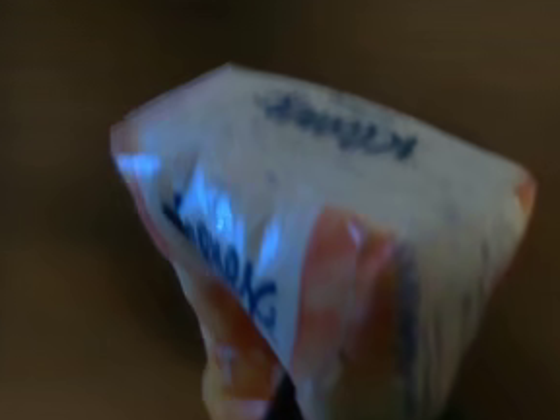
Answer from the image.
Input: Which lies at a shorter distance from the camera: the point at (170, 45) or the point at (193, 395)?
Output: point at (193, 395)
Input: Which lies at a shorter distance from the camera: the point at (121, 395) or the point at (469, 139)?
Output: point at (121, 395)
Input: Which lies at a shorter distance from the camera: the point at (80, 174) or the point at (535, 123)?
Output: point at (80, 174)
Input: Not the pixel distance, the real one: how far is the point at (121, 395) from the point at (535, 123)? (Unit: centimeters) Round it. Number only.
Output: 20
